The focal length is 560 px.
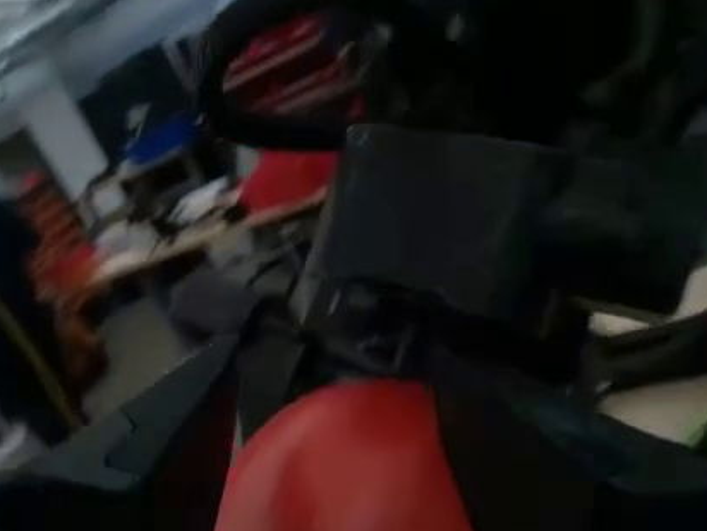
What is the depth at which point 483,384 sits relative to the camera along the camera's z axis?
0.088 meters

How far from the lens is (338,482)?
9.3 cm

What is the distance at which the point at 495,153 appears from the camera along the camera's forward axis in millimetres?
115

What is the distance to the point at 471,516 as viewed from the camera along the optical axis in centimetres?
9.1

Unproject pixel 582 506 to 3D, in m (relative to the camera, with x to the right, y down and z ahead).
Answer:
(0.026, 0.027, 0.065)

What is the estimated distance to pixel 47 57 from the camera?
4.051 metres

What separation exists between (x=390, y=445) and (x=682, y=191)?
7.7 cm

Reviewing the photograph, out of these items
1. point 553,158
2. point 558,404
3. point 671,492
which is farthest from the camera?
point 553,158

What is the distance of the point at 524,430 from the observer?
7.6cm

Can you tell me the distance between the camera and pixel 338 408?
0.339 ft

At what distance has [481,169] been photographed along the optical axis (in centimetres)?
11.7

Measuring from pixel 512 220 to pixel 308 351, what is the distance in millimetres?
55

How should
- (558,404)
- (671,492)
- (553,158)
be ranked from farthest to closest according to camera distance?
(553,158) → (558,404) → (671,492)

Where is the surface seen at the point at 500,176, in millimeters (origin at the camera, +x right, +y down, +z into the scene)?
(29, -18, 116)

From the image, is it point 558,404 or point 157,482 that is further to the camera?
point 558,404

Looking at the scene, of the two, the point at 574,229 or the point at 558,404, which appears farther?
the point at 574,229

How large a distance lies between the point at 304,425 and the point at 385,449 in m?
0.015

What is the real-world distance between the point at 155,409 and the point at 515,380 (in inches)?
2.11

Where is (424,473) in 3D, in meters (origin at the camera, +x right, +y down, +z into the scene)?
(0.011, 0.034, 0.093)

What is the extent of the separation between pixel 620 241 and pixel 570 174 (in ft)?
0.054

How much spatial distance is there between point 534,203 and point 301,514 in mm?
74

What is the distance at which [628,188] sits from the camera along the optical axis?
0.373 feet
